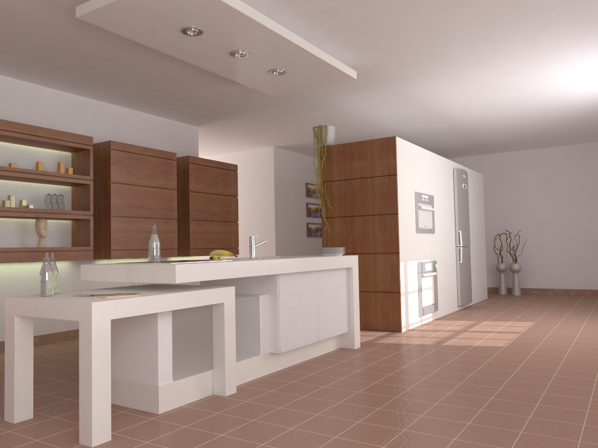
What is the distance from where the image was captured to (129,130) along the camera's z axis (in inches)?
232

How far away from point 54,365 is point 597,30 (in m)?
4.93

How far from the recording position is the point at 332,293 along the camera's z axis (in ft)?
13.8

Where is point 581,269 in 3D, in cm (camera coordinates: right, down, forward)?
(464, 74, 852)

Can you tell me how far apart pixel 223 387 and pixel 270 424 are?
598 mm

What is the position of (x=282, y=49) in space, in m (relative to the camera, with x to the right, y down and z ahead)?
(-0.12, -1.31, 3.88)

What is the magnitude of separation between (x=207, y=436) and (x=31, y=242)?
3244 mm

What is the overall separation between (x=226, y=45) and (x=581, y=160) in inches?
279

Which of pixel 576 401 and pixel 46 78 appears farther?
pixel 46 78

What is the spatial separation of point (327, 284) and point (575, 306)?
4602 mm

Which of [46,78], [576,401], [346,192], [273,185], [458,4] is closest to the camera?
[576,401]

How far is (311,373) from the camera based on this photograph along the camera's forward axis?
11.8ft

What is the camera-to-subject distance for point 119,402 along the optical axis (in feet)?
9.65

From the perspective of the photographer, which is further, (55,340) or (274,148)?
(274,148)

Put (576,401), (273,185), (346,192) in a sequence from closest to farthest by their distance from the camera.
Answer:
(576,401) < (346,192) < (273,185)

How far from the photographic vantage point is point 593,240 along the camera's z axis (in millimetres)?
8431

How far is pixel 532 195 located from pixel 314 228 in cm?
382

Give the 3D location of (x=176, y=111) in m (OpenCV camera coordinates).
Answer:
(-1.43, -1.32, 6.06)

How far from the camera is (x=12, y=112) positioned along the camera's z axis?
4776 millimetres

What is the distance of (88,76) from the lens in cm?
477

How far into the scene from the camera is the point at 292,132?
725cm

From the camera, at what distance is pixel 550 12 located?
3658mm

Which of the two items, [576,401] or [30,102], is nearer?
[576,401]
